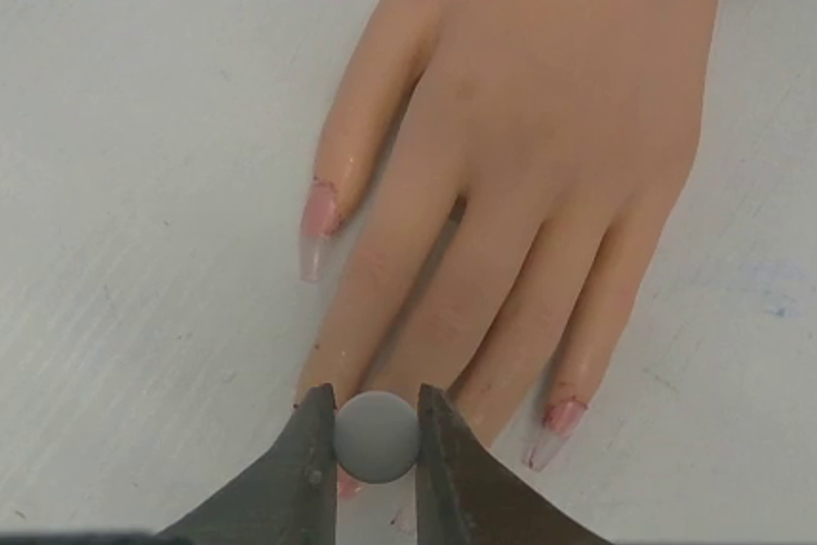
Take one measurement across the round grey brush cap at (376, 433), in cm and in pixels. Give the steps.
True span: about 1.5 cm
Opposite edges: (376, 391), (376, 483)
Apparent span = 483 - 391 = 92 px
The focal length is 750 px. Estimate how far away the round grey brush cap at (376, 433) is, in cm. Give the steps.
Depth = focal length * true span / apparent span = 750 * 1.5 / 92 = 12.2 cm
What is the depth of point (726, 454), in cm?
18.5
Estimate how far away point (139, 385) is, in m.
0.187
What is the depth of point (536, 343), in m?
0.172
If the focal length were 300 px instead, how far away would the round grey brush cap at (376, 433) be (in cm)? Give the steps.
Depth = focal length * true span / apparent span = 300 * 1.5 / 92 = 4.9 cm
